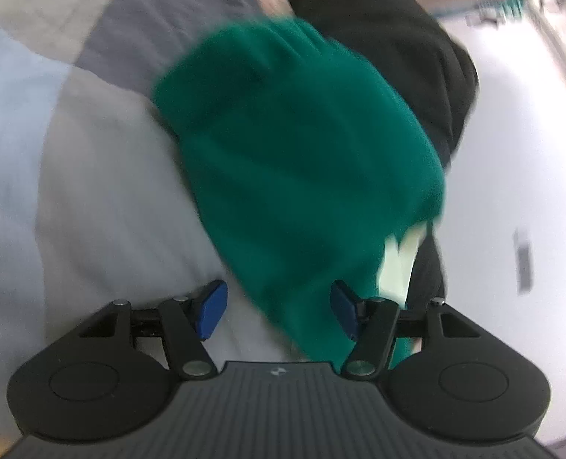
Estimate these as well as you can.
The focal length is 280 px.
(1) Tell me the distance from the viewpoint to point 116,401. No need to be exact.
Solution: I'd say 4 cm.
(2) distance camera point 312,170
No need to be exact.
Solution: 12 cm from the camera.
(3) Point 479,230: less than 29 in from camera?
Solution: No.
